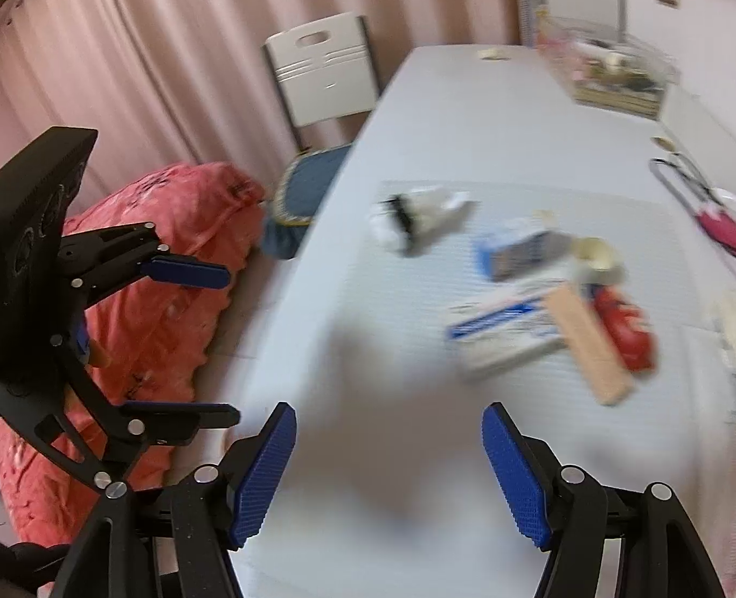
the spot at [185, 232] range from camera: 37.7 inches
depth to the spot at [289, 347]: 10.6 inches
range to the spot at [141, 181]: 46.1 inches
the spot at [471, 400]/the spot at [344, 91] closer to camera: The spot at [471, 400]
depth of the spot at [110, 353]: 27.7 inches
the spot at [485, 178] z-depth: 13.4 inches
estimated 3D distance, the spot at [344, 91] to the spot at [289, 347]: 37.9 inches
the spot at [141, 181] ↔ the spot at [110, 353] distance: 34.5 inches
